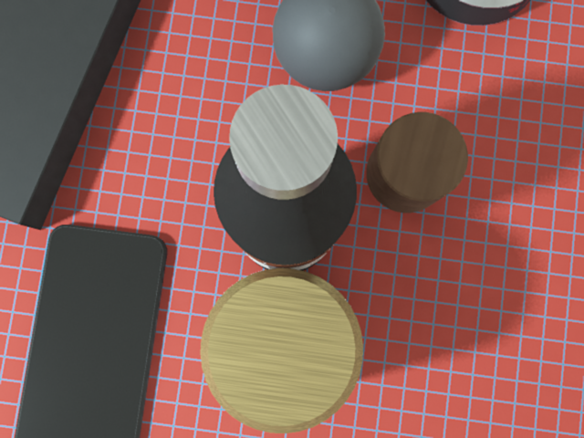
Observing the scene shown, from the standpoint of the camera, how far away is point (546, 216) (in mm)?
413

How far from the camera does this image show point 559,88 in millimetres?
423

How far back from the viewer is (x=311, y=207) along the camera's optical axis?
232mm

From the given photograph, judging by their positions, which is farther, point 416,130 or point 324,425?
point 324,425

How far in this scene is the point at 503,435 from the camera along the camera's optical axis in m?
0.40

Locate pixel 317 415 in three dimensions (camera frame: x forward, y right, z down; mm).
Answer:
(291, 11, 87)

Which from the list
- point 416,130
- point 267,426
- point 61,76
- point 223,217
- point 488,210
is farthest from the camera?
point 488,210

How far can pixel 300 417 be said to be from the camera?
0.29m

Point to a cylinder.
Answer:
(416,162)

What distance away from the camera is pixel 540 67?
42.4cm

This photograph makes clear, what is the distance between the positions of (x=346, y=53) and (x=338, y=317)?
153mm

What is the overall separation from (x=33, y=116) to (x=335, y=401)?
24.1cm

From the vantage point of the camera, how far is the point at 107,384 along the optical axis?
1.284ft

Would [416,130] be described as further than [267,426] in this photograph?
Yes

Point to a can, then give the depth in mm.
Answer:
(281, 350), 294 mm

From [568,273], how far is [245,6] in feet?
0.87

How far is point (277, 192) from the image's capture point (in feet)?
0.61

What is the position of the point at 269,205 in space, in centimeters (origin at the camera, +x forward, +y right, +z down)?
(21.5, -0.7, -0.4)

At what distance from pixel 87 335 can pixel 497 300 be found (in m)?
0.25
